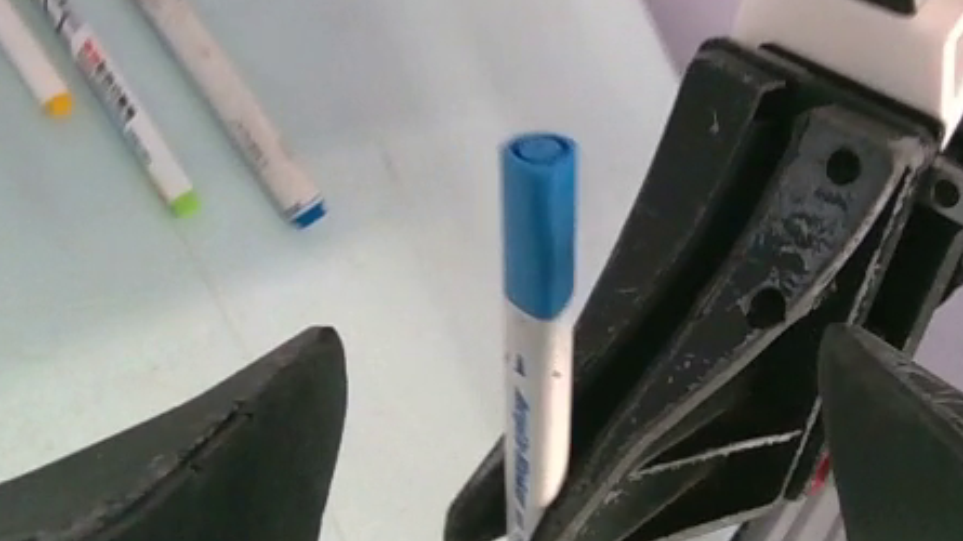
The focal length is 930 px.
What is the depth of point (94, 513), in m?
0.078
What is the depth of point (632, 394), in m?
0.193
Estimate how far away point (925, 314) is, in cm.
21.4
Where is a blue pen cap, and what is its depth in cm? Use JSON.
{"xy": [535, 154], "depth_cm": 14.4}
